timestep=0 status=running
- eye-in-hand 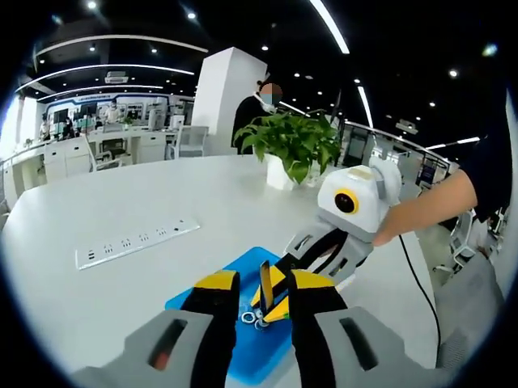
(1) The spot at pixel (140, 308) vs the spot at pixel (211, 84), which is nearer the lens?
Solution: The spot at pixel (140, 308).
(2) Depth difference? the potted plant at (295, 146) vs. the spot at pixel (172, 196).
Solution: 0.092 metres.
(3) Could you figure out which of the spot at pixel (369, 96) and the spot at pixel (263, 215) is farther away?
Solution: The spot at pixel (369, 96).
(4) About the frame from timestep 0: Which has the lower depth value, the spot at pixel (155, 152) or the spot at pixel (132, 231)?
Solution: The spot at pixel (132, 231).
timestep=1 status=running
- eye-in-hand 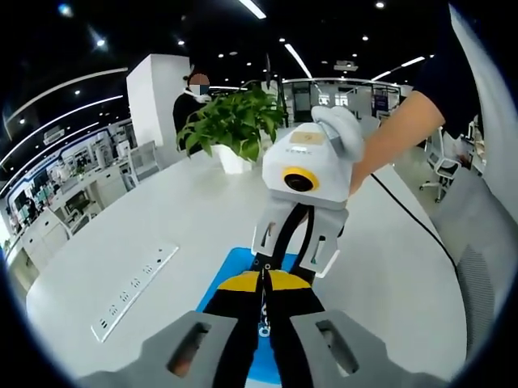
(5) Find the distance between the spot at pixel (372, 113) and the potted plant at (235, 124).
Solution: 6.053 metres.
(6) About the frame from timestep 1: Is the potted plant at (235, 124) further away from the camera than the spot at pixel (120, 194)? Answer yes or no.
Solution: No.
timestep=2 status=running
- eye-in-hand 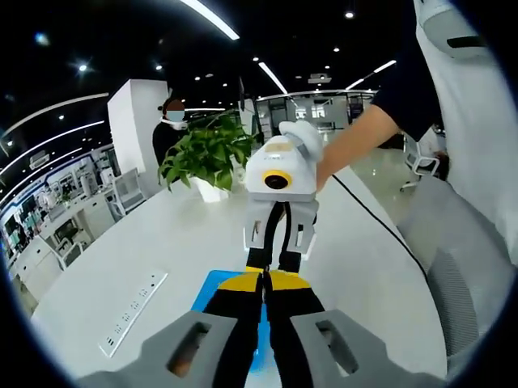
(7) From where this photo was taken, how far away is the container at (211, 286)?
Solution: 0.264 metres.
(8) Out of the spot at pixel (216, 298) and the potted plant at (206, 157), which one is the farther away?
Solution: The potted plant at (206, 157).
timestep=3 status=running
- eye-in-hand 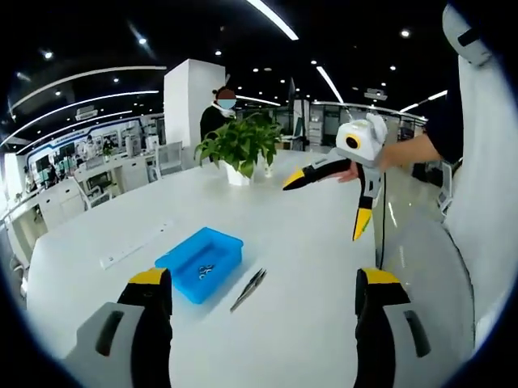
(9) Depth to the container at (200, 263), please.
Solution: 0.354 metres.
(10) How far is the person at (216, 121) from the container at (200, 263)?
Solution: 1.505 metres.
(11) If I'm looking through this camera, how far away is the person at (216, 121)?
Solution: 1.537 metres.
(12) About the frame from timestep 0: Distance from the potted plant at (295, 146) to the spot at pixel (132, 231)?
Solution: 0.525 metres.
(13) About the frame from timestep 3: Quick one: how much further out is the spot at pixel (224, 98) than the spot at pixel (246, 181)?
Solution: 0.690 metres.
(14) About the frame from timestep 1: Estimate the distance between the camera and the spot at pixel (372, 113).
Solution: 4.434 metres.
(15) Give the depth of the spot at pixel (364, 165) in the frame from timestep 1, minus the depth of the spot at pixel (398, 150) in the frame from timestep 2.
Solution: -3.715 metres.
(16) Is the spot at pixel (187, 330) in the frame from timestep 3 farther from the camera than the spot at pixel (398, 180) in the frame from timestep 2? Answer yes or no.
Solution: No.
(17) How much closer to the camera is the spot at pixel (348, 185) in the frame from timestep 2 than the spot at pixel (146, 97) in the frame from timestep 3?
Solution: 3.184 metres.
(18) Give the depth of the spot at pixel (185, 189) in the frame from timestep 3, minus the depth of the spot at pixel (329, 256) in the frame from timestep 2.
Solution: 0.489 metres.
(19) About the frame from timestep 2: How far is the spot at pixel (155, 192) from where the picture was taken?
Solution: 2.632 metres.
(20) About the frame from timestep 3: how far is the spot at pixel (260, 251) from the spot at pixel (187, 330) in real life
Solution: 0.251 metres.
